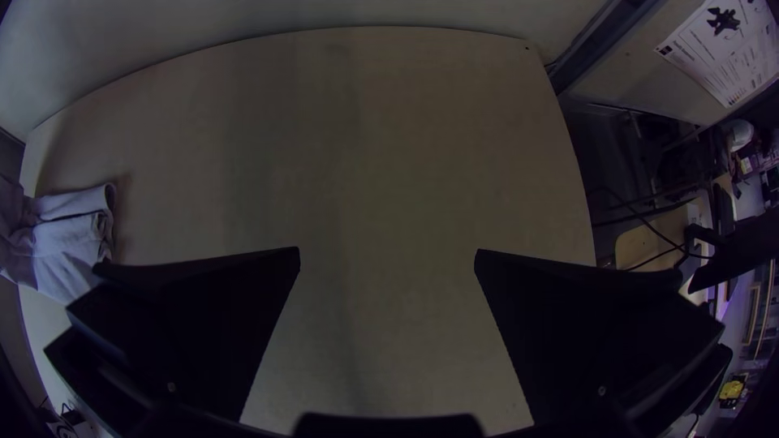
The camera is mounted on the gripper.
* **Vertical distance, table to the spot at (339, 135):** 0.000 m
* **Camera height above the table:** 0.270 m
